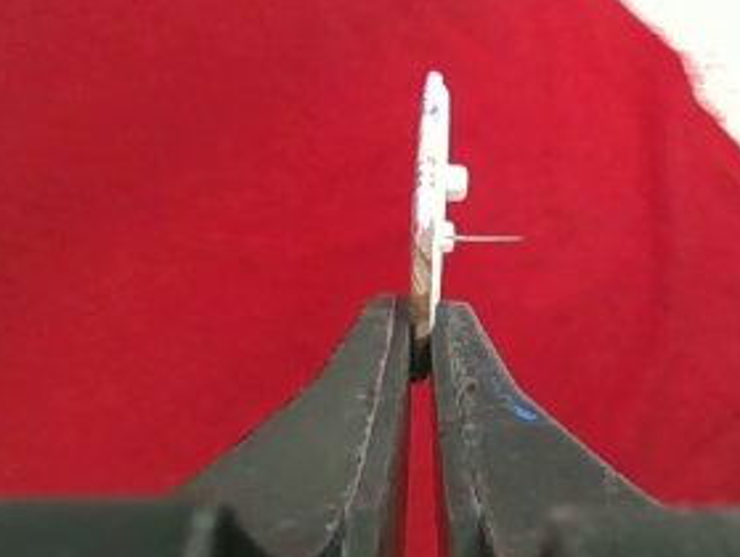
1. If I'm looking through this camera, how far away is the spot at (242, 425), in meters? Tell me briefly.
0.442m or so.
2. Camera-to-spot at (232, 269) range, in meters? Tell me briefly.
Roughly 0.463m.
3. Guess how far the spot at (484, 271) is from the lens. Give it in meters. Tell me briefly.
Its depth is about 0.502m.
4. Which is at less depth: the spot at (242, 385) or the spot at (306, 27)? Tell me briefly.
The spot at (242, 385) is in front.
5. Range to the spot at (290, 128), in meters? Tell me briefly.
The spot at (290, 128) sits about 0.495m away.
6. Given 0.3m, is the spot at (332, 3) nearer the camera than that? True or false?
False
